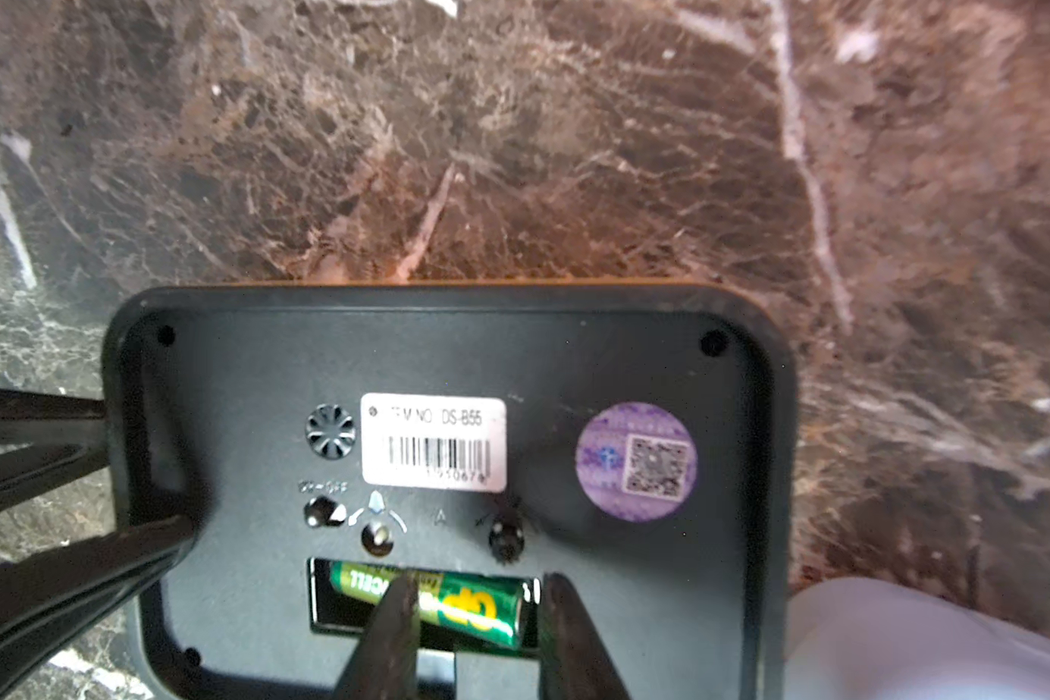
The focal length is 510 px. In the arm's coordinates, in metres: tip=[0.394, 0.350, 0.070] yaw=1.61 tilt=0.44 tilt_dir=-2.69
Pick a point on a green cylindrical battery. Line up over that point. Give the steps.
Green cylindrical battery: pixel (461, 609)
Where the gripper would land: (489, 556)
Offset right in the image ≈ -0.007 m
Offset up in the image ≈ -0.013 m
Image right, in the arm's axes = (cos(yaw), sin(yaw)) = (cos(1.61), sin(1.61)) = (-0.039, 0.999)
Image up, in the arm's axes = (-sin(yaw), cos(yaw)) = (-0.999, -0.039)
Move = offset right × image right + offset up × image up = -0.007 × (-0.039, 0.999) + (-0.013) × (-0.999, -0.039) = (0.013, -0.006) m
New position = tip + move = (0.394, 0.350) + (0.013, -0.006) = (0.407, 0.344) m
Length of the move = √(0.013² + (-0.006)²) = 0.014 m
Lined up before moving (within 0.02 m)? 0.014 < 0.02, so yes
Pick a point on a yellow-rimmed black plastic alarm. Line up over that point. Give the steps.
Yellow-rimmed black plastic alarm: pixel (618, 361)
Where the gripper would land: (489, 556)
Offset right in the image ≈ 0.026 m
Offset up in the image ≈ 0.040 m
Image right, in the arm's axes = (cos(yaw), sin(yaw)) = (cos(1.61), sin(1.61)) = (-0.039, 0.999)
Image up, in the arm's axes = (-sin(yaw), cos(yaw)) = (-0.999, -0.039)
Move = offset right × image right + offset up × image up = 0.026 × (-0.039, 0.999) + 0.040 × (-0.999, -0.039) = (-0.041, 0.024) m
New position = tip + move = (0.394, 0.350) + (-0.041, 0.024) = (0.353, 0.374) m
Length of the move = √((-0.041)² + 0.024²) = 0.048 m
Lined up before moving (within 0.02 m)? 0.048 ≥ 0.02, so no
